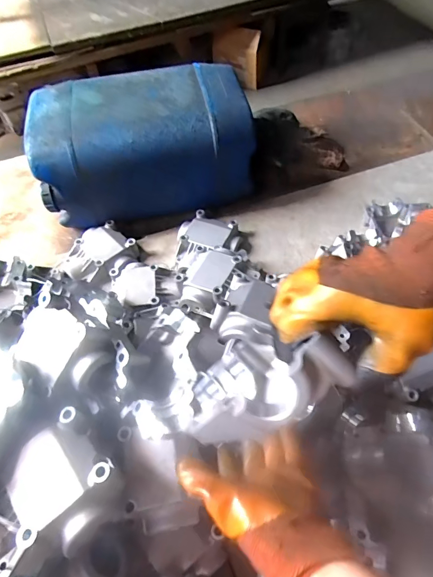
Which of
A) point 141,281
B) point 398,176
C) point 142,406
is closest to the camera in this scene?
point 142,406

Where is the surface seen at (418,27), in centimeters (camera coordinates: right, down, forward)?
(112.5, -145.6, 217.2)

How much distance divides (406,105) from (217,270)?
32.12 inches

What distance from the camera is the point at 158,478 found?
44.8 centimetres

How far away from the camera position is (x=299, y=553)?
284 mm

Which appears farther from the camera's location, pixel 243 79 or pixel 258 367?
pixel 243 79

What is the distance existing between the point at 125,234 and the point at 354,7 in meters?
1.899

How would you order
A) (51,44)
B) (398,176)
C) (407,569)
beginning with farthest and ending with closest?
(51,44), (398,176), (407,569)

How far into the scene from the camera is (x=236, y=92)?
2.646 ft

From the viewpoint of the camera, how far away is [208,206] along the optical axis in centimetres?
91.5

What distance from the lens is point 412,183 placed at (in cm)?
92.1

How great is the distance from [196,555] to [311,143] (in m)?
0.879

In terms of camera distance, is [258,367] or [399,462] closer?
[258,367]

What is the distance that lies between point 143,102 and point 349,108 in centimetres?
62.4

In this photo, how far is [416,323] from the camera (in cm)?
24.2

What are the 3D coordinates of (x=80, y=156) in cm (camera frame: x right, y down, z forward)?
(-25.7, -25.0, 73.9)

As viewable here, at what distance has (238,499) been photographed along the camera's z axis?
1.067ft

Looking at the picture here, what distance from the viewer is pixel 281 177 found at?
949 millimetres

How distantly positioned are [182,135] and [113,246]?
0.868 feet

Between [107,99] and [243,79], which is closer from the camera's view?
[107,99]

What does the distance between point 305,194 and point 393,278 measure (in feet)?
2.340

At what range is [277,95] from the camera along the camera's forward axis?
1.909 meters

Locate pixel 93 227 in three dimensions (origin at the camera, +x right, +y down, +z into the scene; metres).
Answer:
(-0.268, -0.132, 0.848)
